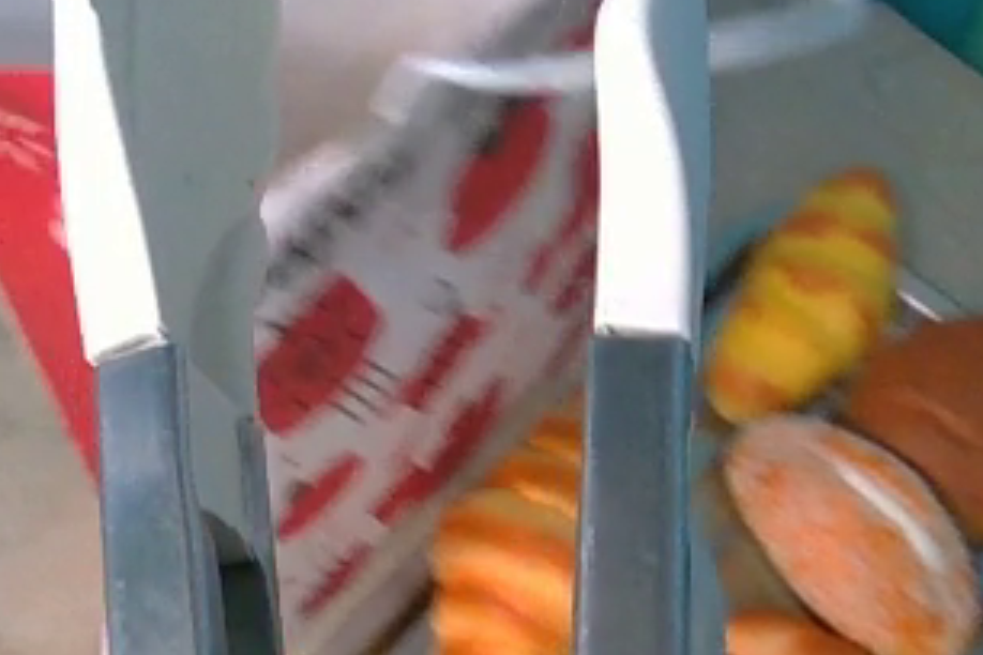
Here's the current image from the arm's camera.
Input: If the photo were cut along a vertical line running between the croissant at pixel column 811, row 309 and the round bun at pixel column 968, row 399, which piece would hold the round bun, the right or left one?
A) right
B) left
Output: A
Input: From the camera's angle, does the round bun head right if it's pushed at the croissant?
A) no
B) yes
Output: A
